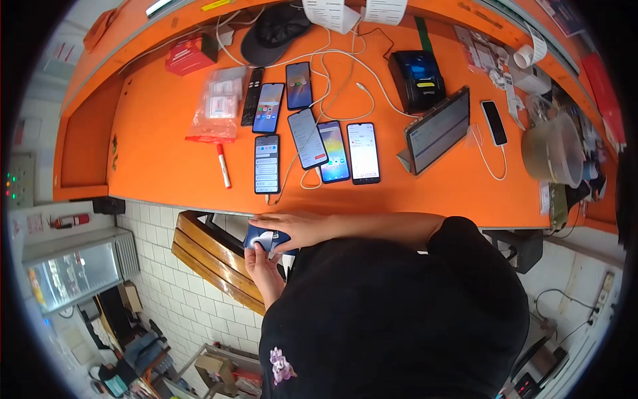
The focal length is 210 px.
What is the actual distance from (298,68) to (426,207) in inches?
21.65

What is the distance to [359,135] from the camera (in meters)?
0.52

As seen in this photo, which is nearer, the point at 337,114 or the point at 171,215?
the point at 337,114

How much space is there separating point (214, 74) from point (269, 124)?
0.29 m

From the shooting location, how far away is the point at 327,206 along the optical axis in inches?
20.95

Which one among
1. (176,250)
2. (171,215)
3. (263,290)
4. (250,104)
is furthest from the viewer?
(171,215)

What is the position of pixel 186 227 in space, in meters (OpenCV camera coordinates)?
(-0.735, 0.154, 0.933)

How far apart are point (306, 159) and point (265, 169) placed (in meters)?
0.12

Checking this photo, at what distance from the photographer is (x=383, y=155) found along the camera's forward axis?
0.52 m

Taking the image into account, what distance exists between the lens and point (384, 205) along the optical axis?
0.52m

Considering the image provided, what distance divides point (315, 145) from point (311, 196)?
5.31 inches

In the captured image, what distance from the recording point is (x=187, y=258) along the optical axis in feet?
3.12

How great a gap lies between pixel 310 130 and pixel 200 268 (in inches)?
37.49

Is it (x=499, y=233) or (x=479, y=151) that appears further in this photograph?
(x=499, y=233)

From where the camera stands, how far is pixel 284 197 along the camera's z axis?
0.55 metres

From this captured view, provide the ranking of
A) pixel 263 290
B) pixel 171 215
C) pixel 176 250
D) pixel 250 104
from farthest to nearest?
pixel 171 215 → pixel 176 250 → pixel 250 104 → pixel 263 290

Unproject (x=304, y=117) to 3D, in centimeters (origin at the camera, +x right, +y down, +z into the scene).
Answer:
(-4.6, -22.0, 52.1)

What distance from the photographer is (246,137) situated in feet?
1.78

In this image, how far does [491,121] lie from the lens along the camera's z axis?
466 millimetres

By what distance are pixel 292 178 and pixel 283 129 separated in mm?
141

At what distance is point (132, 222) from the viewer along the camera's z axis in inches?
52.54

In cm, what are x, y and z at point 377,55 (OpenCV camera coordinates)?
(17.3, -44.0, 49.5)

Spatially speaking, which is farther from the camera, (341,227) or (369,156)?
(369,156)
